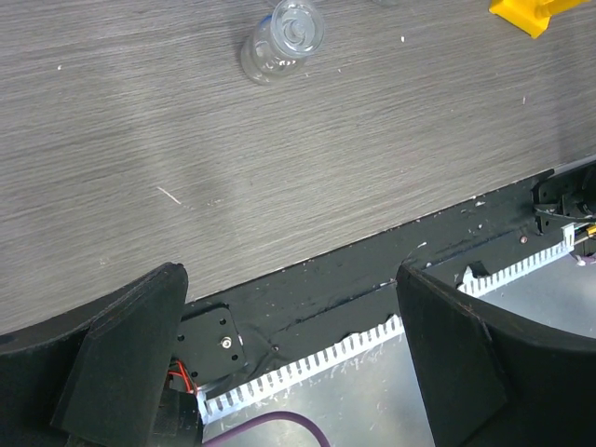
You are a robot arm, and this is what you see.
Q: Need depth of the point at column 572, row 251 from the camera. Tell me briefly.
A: Looks like 520 mm.
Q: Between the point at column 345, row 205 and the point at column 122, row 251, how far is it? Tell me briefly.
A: Looks like 217 mm.
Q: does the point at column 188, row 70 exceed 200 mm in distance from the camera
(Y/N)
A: Y
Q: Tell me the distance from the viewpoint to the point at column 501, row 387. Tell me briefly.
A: Somewhere near 75 mm.
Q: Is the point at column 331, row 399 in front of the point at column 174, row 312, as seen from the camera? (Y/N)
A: N
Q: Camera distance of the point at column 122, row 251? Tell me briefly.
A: Around 314 mm.
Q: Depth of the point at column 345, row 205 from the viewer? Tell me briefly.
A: About 381 mm.
